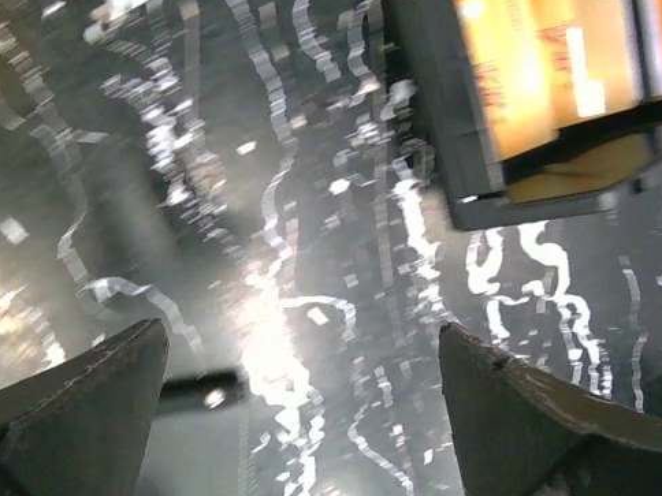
Seen from the camera, the surface at (x=434, y=372) lies at a depth of 29.9 cm.
The photo places the surface at (x=577, y=447) at a depth of 7.4 cm.
Looking at the surface at (x=153, y=62) and the surface at (x=298, y=200), what sits nearer the lens is the surface at (x=153, y=62).
The estimated depth of the surface at (x=38, y=234) from the camera is 21.2 cm.
Comparing how far the surface at (x=502, y=275) and the surface at (x=248, y=222) are from the camera, the nearer is the surface at (x=248, y=222).
